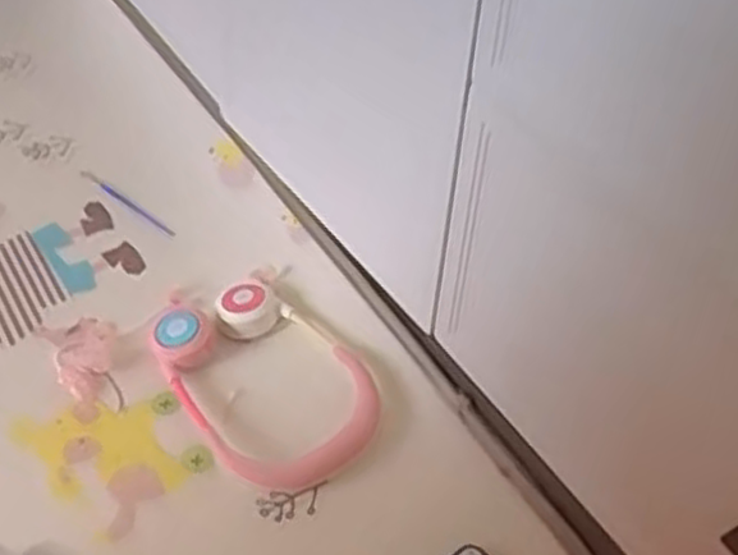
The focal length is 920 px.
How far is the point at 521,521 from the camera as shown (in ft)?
2.525

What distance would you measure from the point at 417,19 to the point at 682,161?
1.190 ft

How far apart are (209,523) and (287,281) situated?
0.284 m

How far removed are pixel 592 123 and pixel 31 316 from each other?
66.1 centimetres

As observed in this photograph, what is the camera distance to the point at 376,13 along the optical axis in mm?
894

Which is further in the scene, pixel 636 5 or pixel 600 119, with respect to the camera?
pixel 600 119

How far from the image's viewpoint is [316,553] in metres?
0.776

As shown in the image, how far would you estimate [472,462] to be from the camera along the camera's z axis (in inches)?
32.00

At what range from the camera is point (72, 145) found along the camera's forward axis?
1.184 meters

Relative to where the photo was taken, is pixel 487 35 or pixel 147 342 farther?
pixel 147 342

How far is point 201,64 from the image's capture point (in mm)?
1212

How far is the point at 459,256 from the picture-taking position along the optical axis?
2.720ft

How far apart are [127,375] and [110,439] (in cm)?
7.5

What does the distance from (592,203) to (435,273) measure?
264mm

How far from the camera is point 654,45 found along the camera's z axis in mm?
412

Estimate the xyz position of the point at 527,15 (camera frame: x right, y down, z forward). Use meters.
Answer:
(0.100, -0.165, 0.582)

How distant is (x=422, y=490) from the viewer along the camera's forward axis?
0.799 meters

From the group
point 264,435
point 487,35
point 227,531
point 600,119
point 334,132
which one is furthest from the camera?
point 334,132

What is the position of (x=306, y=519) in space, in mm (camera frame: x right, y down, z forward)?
(-55, 212, 799)

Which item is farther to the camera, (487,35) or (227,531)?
(227,531)

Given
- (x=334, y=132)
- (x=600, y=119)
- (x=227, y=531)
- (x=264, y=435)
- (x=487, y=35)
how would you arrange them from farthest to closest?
1. (x=334, y=132)
2. (x=264, y=435)
3. (x=227, y=531)
4. (x=487, y=35)
5. (x=600, y=119)

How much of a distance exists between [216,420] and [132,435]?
0.079m

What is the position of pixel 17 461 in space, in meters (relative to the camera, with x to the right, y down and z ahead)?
(-0.314, 0.164, 0.822)
